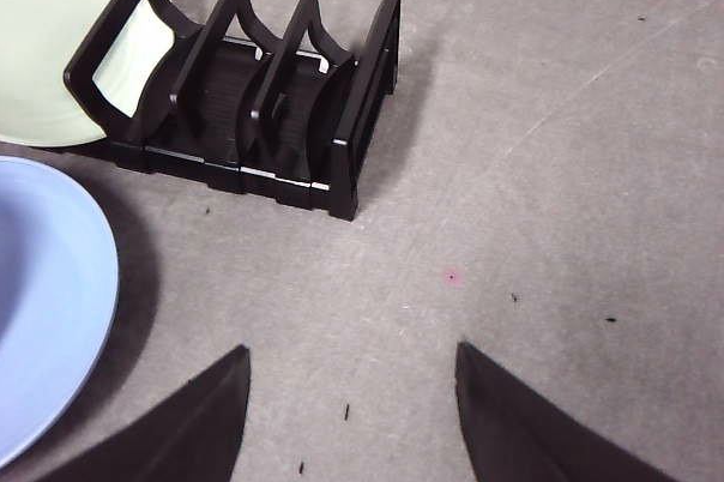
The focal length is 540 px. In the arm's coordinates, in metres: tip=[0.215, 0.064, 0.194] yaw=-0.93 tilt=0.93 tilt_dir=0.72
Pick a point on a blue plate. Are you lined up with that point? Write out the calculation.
Blue plate: at (37, 275)
Where the gripper would land if lowered straight down: (383, 474)
Gap right in the picture ≈ -0.199 m
Gap up in the picture ≈ 0.106 m
Picture right, in the arm's axes = (cos(yaw), sin(yaw)) = (cos(-0.93), sin(-0.93)) = (0.598, -0.802)
Picture up, in the arm's axes = (-sin(yaw), cos(yaw)) = (0.802, 0.598)
Move = gap right * picture right + gap up * picture up = -0.199 * (0.598, -0.802) + 0.106 * (0.802, 0.598) = (-0.034, 0.223) m
Target = tip + move = (0.215, 0.064) + (-0.034, 0.223) = (0.181, 0.287) m
Distance to move = sqrt((-0.034)^2 + 0.223^2) = 0.226 m
Lined up (within 0.02 m)? 0.226 >= 0.02, so no
